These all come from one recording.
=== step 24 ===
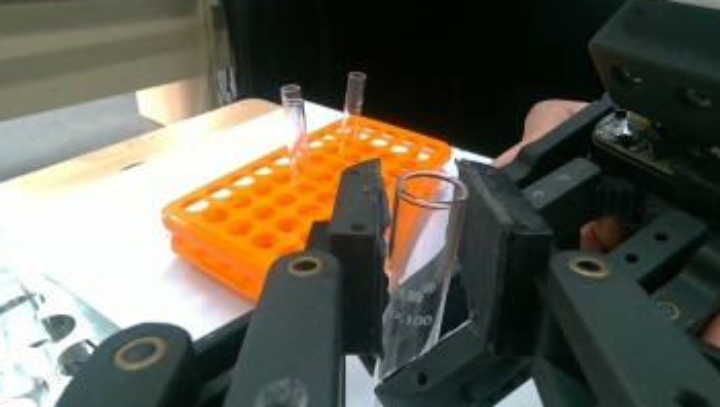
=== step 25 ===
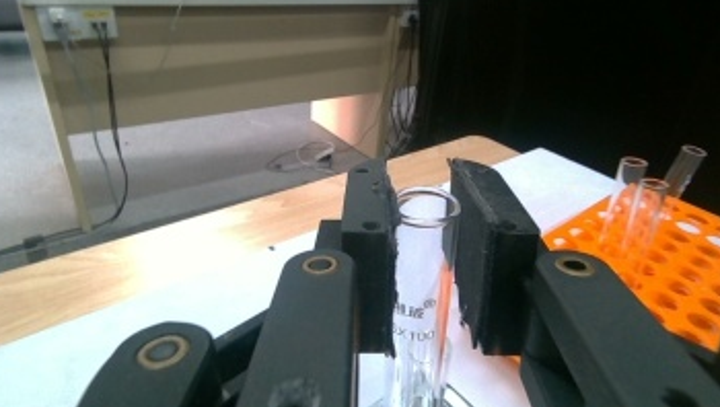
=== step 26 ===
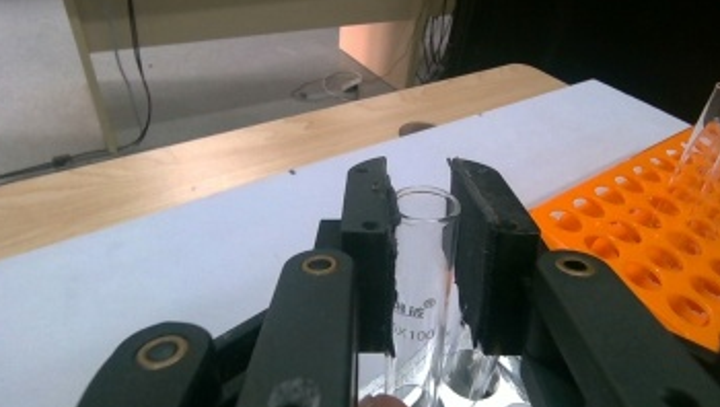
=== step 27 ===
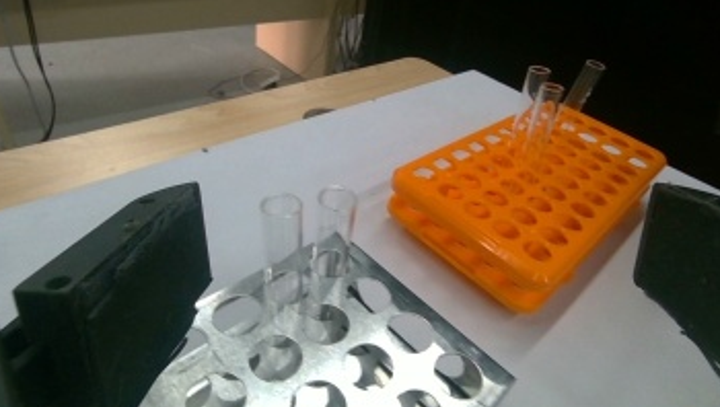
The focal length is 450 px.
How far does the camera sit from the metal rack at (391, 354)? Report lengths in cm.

about 16.7 cm

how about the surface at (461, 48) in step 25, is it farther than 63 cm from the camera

yes

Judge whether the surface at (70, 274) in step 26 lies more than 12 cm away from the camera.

yes

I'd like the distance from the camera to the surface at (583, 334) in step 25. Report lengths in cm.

about 5.7 cm

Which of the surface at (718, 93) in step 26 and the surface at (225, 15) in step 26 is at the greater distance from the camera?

the surface at (225, 15) in step 26

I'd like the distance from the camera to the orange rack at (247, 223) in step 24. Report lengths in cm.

about 30.7 cm

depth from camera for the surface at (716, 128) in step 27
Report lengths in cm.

about 29.8 cm

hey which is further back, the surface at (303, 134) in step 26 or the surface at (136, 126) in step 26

the surface at (136, 126) in step 26

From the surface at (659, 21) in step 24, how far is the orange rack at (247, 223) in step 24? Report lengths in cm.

about 25.8 cm

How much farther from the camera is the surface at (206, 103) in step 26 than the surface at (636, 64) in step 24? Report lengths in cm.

163.8 cm

